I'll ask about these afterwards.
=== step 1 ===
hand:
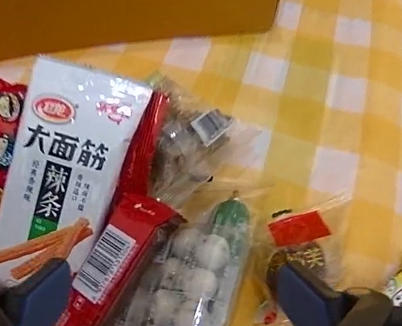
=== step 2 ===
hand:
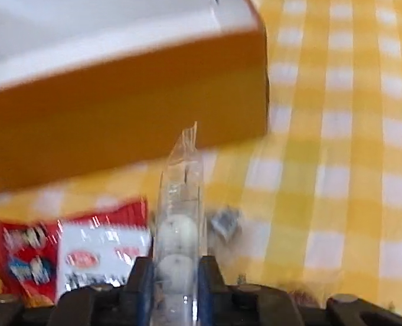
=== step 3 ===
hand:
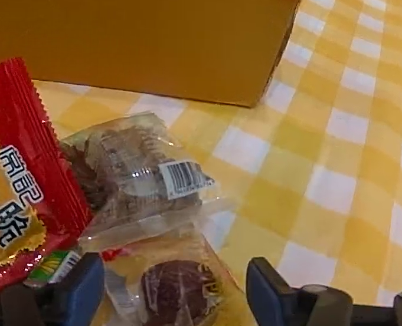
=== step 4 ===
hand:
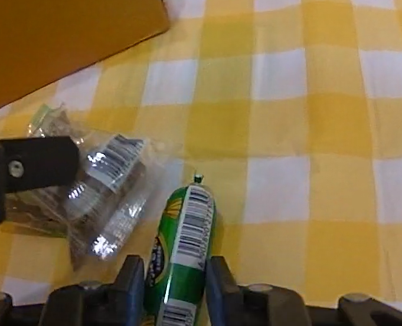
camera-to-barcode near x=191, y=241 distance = 5.4 in
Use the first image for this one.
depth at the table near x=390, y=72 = 11.6 in
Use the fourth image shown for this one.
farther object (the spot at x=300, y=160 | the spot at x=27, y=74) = The spot at x=27, y=74
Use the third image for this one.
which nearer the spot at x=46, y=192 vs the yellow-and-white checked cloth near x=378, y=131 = The spot at x=46, y=192
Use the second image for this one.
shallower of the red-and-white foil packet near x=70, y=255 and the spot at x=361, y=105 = The red-and-white foil packet near x=70, y=255
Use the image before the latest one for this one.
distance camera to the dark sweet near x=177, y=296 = 5.4 in
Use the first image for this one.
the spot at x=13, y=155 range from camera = 8.1 in
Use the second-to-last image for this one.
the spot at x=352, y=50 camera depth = 14.1 in
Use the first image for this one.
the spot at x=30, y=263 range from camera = 8.1 in
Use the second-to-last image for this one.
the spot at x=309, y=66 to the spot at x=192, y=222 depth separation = 6.6 in
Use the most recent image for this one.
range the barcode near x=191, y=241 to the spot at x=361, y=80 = 4.6 in
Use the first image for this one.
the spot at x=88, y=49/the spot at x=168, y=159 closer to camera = The spot at x=168, y=159
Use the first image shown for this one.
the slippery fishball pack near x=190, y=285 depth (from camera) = 7.5 in
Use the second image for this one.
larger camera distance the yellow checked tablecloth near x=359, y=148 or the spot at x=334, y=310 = The yellow checked tablecloth near x=359, y=148
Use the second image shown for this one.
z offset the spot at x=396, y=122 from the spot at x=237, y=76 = 2.0 in
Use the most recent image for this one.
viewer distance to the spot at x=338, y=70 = 7.9 in
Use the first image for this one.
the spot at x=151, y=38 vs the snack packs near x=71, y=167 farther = The spot at x=151, y=38
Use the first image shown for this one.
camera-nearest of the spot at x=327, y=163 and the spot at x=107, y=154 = The spot at x=107, y=154
